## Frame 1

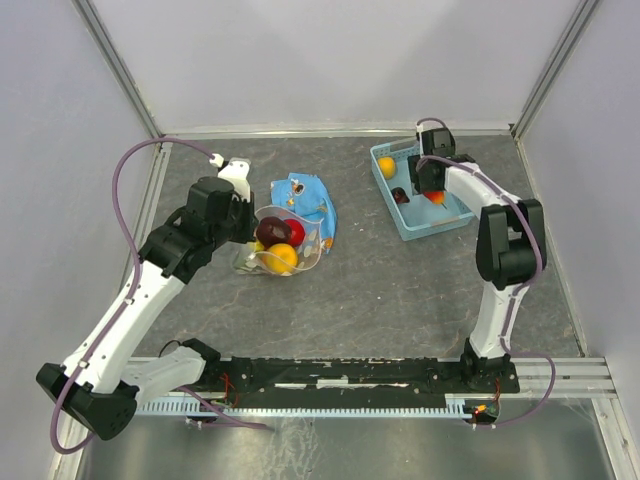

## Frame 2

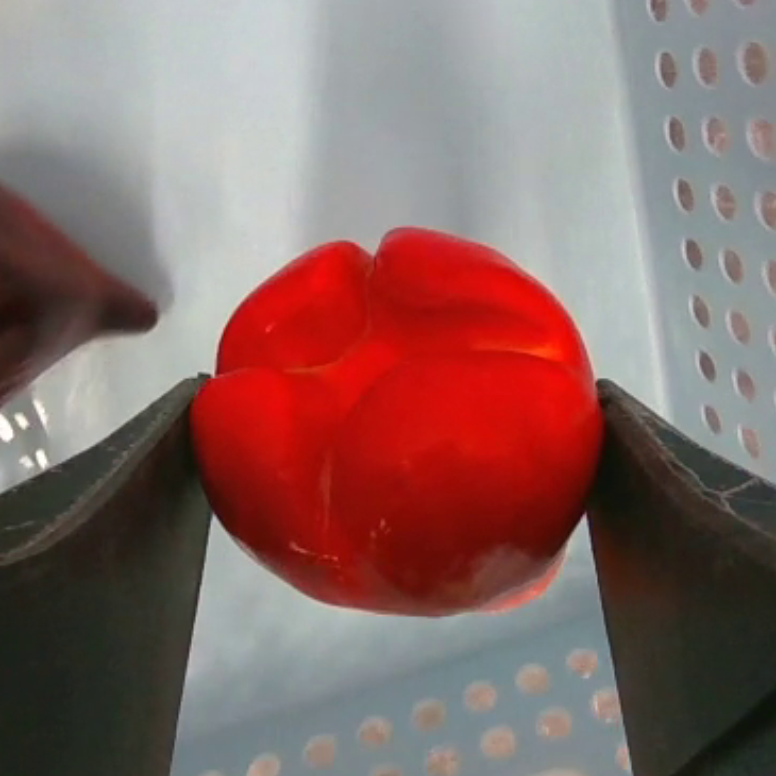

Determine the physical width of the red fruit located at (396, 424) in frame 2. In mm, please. Approx. 56 mm
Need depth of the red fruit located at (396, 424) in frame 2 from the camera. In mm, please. Approx. 106 mm
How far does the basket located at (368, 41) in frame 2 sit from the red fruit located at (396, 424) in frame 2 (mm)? Approx. 118 mm
